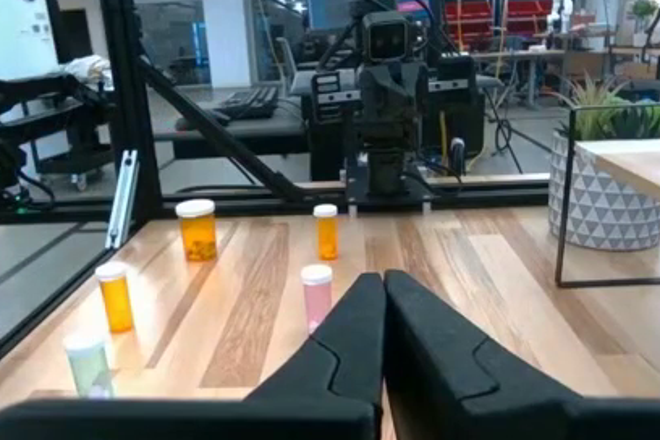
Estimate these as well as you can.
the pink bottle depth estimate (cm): 44.7
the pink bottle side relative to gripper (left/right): left
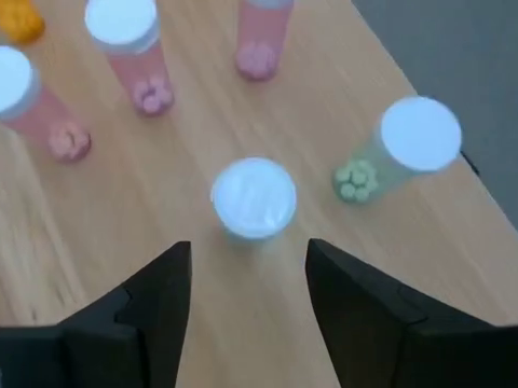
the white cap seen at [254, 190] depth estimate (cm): 11.0
